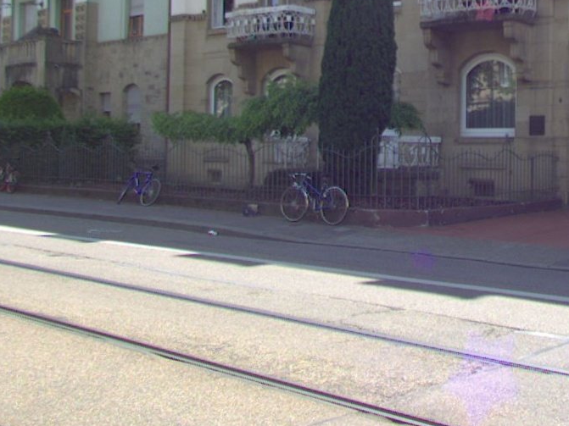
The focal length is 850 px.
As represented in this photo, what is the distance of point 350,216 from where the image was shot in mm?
16073

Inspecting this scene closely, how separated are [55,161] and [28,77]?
7.30m

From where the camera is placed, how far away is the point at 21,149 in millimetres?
27427

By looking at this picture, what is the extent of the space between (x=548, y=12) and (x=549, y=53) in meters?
0.97

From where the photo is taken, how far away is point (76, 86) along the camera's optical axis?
34280 millimetres

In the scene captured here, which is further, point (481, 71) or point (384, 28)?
point (481, 71)

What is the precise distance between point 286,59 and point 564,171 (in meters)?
9.30

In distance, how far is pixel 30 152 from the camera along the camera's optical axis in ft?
90.8

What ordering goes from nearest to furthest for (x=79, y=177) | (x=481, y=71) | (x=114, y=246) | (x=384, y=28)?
(x=114, y=246), (x=384, y=28), (x=481, y=71), (x=79, y=177)

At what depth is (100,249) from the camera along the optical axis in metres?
13.9

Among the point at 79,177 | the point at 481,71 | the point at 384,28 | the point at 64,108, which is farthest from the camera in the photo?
the point at 64,108

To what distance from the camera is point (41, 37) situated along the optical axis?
110ft

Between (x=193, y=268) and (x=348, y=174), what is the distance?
20.3 feet

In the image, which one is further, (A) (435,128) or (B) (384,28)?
(A) (435,128)

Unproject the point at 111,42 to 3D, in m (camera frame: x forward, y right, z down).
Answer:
(33.67, -6.45, -6.39)

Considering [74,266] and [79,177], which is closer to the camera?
[74,266]

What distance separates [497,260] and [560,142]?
25.5ft

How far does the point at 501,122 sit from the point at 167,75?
14.0 metres

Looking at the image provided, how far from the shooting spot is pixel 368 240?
49.0 feet

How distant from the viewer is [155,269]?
37.5 feet

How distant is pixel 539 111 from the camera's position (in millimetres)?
19241

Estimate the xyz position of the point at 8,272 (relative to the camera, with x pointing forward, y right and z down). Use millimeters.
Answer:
(11184, -3253, 660)

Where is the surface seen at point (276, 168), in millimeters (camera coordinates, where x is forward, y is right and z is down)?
(22537, -142, -1145)
